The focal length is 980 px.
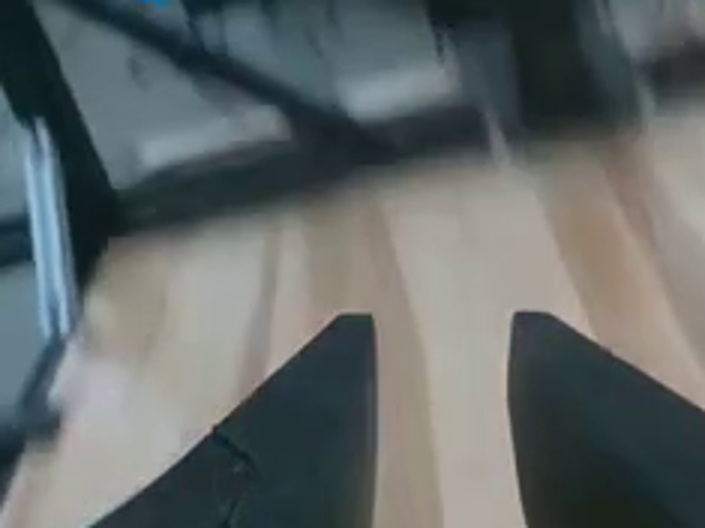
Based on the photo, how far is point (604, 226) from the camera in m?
0.585

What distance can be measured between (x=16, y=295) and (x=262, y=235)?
0.638 ft

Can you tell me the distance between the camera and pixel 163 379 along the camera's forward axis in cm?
58.1

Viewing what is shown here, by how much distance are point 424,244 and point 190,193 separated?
21.8 cm

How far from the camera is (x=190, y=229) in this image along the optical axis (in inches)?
28.92

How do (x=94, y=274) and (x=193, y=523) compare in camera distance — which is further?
(x=94, y=274)

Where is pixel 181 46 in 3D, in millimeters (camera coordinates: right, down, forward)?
(-124, -158, 697)

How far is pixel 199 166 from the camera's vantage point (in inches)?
30.86

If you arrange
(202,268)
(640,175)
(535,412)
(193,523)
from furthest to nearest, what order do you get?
(202,268) > (640,175) > (535,412) > (193,523)

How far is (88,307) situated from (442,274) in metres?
0.254

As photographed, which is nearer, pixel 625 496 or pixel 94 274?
pixel 625 496

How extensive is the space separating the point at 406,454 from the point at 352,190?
282 millimetres

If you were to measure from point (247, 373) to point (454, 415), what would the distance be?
0.134 m

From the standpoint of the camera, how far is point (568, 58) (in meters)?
0.691

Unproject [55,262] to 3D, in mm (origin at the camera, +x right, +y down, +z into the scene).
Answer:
(-205, -2, 675)

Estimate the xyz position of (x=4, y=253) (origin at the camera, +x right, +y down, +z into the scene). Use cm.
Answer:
(-26.8, -0.9, 75.3)

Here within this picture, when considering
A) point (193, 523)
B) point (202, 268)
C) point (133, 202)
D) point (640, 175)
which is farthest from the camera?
point (133, 202)

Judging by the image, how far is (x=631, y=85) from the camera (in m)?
0.697

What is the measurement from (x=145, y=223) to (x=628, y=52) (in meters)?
0.387

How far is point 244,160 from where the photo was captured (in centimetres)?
76.7

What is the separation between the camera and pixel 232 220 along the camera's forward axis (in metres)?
0.730

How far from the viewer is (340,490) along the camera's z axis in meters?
0.071

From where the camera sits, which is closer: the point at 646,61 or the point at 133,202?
the point at 646,61
